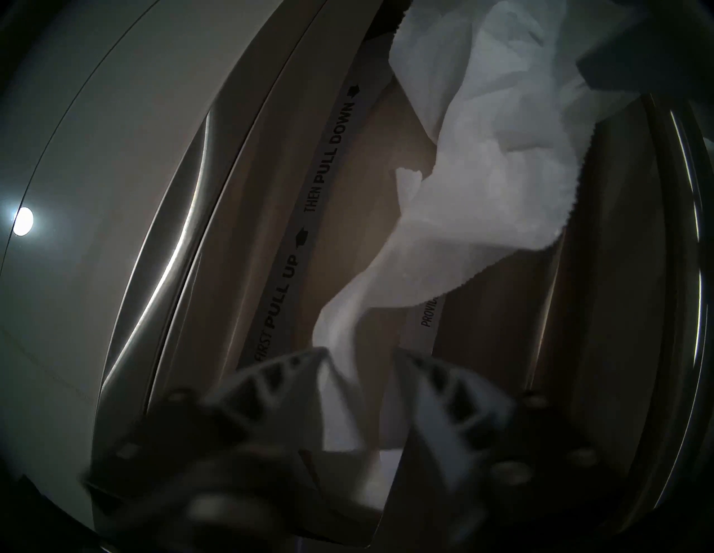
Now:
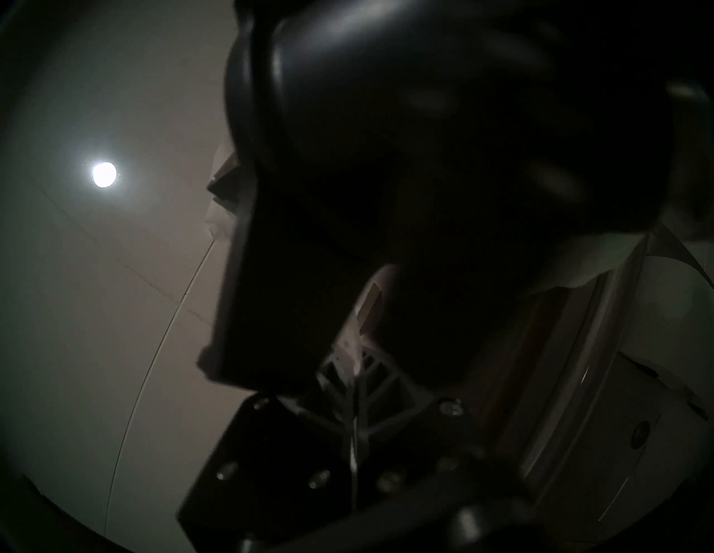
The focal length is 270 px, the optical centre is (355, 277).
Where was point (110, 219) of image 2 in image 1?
out of view
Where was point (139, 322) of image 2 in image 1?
out of view
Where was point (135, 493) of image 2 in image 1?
out of view
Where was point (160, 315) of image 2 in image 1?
out of view
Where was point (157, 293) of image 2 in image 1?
out of view
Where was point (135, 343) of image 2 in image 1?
out of view
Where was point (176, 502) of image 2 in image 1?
out of view
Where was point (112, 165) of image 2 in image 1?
out of view
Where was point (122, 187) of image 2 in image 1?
out of view
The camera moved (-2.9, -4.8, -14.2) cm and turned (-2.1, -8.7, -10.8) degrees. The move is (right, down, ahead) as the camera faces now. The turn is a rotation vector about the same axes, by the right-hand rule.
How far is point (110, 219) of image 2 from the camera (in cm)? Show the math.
Same point in image 1: out of view, so can't triangulate
Depth by eye: about 28.8 cm
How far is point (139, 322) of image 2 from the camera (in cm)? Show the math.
Same point in image 1: out of view, so can't triangulate
Depth by eye: about 27.3 cm
